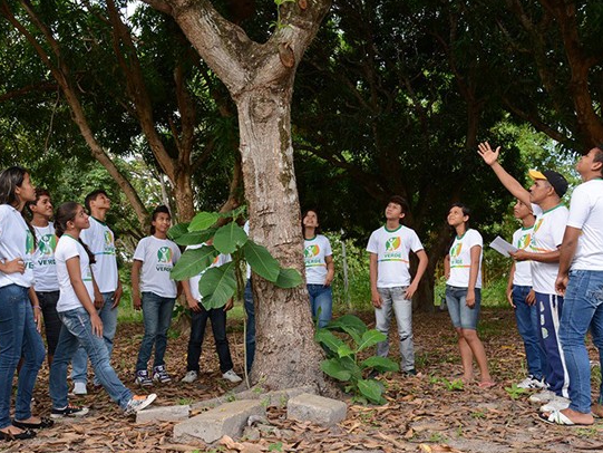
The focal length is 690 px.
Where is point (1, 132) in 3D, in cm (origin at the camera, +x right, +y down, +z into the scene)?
(-634, -199, 1443)

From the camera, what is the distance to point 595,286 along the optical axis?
4686 mm

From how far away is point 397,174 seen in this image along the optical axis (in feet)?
44.4

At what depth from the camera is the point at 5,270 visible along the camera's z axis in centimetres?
434

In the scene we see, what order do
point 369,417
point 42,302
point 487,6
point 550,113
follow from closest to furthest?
1. point 369,417
2. point 42,302
3. point 487,6
4. point 550,113

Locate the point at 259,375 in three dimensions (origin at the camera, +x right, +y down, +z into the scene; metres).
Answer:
(-0.33, 1.15, 5.36)

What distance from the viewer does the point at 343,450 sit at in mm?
4075

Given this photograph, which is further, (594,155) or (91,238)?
(91,238)

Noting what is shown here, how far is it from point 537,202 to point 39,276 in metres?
4.14

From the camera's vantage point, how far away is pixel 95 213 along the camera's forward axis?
6.45 m

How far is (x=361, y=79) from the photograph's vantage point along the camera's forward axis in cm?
1351

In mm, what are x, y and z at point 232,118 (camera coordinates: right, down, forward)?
(-954, -1483, 9506)

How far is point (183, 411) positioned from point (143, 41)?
7678 millimetres

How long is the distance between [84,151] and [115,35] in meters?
4.94

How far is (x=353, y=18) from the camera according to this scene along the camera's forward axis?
495 inches

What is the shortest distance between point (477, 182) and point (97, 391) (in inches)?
385

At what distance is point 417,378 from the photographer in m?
6.23

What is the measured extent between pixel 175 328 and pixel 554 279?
798 cm

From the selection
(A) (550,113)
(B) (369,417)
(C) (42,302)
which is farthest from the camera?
(A) (550,113)

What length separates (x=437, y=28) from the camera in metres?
12.5

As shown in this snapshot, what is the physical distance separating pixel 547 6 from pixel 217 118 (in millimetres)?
4559

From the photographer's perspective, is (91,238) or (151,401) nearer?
(151,401)
